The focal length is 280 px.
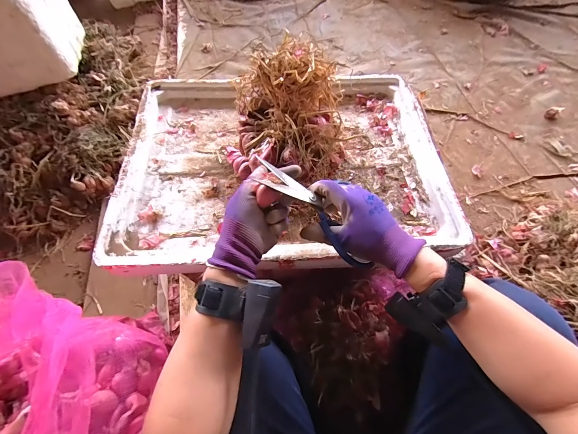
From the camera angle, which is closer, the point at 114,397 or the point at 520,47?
the point at 114,397

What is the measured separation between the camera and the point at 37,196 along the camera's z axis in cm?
90.6

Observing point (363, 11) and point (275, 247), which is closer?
point (275, 247)

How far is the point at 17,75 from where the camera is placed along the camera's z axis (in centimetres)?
87.6

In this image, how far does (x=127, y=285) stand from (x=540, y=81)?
1.69 m

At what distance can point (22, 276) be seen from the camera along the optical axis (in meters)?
0.29

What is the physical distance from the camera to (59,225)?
2.916ft

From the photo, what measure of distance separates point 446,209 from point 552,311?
18.6cm

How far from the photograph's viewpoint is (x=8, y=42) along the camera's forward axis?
81.5 cm

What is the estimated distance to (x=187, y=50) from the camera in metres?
1.25

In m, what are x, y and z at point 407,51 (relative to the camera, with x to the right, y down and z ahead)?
(0.520, -0.725, 1.207)

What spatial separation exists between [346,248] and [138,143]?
0.43m

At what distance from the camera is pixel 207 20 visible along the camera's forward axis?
134.2 centimetres

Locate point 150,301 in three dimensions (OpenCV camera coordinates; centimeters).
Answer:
(-40.3, 24.7, 80.3)

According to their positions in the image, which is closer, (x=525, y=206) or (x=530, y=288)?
(x=530, y=288)

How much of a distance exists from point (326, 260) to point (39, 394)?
34.0 centimetres

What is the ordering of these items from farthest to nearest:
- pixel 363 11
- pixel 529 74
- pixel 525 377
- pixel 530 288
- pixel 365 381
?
pixel 363 11 → pixel 529 74 → pixel 530 288 → pixel 365 381 → pixel 525 377

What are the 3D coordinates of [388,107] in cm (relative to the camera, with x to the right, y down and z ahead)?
(21.0, -23.2, 58.4)

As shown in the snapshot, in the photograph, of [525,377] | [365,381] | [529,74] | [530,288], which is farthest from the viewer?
[529,74]

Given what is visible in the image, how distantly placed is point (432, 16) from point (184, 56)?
1183 mm

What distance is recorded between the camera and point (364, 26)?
1298 millimetres

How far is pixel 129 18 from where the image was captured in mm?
1422

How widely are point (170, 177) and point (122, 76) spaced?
871 millimetres
